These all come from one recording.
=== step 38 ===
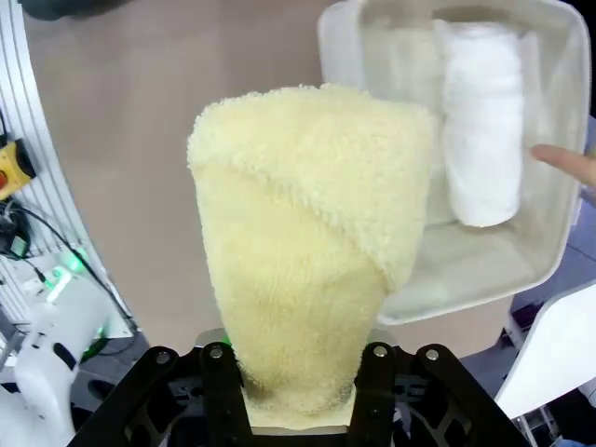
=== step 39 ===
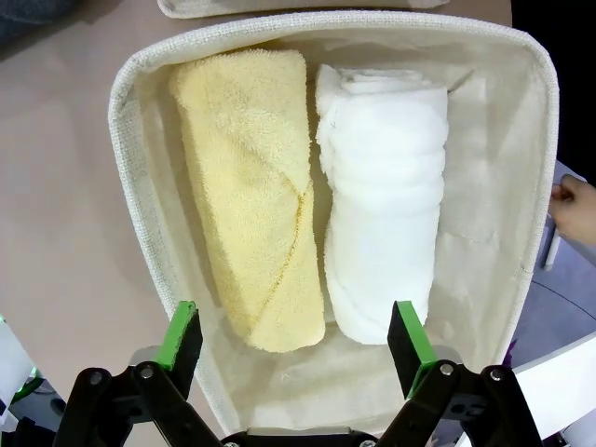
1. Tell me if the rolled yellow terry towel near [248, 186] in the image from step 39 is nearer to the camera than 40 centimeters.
yes
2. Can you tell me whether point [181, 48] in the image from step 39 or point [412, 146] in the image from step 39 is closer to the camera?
point [181, 48] in the image from step 39
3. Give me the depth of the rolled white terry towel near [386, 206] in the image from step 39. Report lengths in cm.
20 centimeters
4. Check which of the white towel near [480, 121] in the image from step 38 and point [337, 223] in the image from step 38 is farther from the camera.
the white towel near [480, 121] in the image from step 38
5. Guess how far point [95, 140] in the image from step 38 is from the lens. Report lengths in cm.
31 centimeters
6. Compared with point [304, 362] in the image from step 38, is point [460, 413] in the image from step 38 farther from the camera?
no
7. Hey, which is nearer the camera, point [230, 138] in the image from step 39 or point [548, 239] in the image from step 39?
point [230, 138] in the image from step 39
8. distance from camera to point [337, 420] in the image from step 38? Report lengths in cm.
11 centimeters
